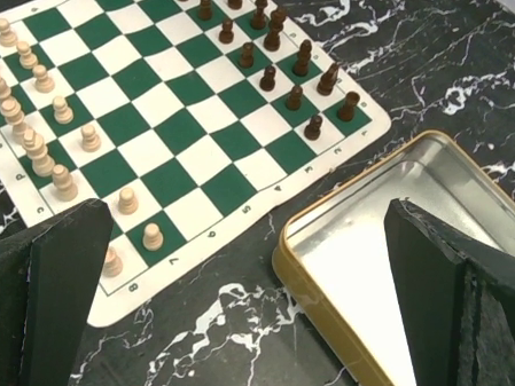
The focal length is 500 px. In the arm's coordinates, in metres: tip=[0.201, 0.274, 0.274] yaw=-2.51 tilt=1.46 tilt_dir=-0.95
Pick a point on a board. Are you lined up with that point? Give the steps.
Board: pixel (207, 147)
Spot straight below the gripper: (216, 368)
Offset right in the image: about -0.017 m
Offset up in the image: about 0.186 m
Image right, in the arm's axes = (cos(yaw), sin(yaw)) = (cos(-2.51), sin(-2.51)) = (-0.807, -0.590)
Image up, in the arm's axes = (-sin(yaw), cos(yaw)) = (0.590, -0.807)
Move = offset right * image right + offset up * image up = -0.017 * (-0.807, -0.590) + 0.186 * (0.590, -0.807) = (0.123, -0.140) m
Target = tip + move = (0.201, 0.274) + (0.123, -0.140) = (0.324, 0.134) m
Distance to move = sqrt(0.123^2 + (-0.140)^2) = 0.186 m
Lined up (within 0.02 m)? 0.186 >= 0.02, so no
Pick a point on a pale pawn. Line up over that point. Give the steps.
Pale pawn: pixel (7, 37)
Spot straight below the gripper: (216, 368)
Offset right in the image: about -0.216 m
Offset up in the image: about 0.292 m
Image right, in the arm's axes = (cos(yaw), sin(yaw)) = (cos(-2.51), sin(-2.51)) = (-0.807, -0.590)
Image up, in the arm's axes = (-sin(yaw), cos(yaw)) = (0.590, -0.807)
Move = offset right * image right + offset up * image up = -0.216 * (-0.807, -0.590) + 0.292 * (0.590, -0.807) = (0.347, -0.108) m
Target = tip + move = (0.201, 0.274) + (0.347, -0.108) = (0.548, 0.166) m
Distance to move = sqrt(0.347^2 + (-0.108)^2) = 0.363 m
Already lined up (within 0.02 m)? 0.363 >= 0.02, so no
